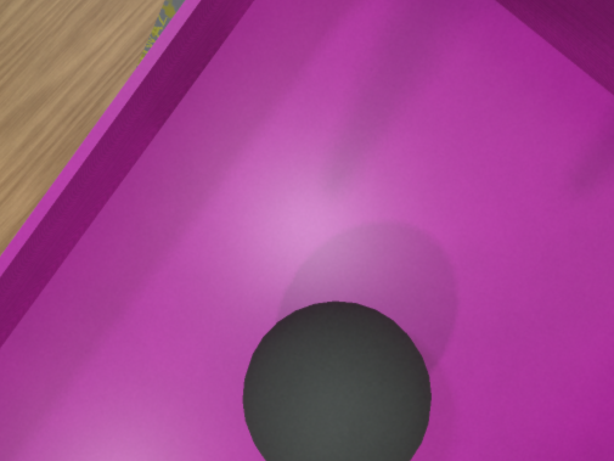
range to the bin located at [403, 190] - 262 mm
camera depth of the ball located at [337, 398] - 200 mm
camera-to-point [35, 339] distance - 264 mm
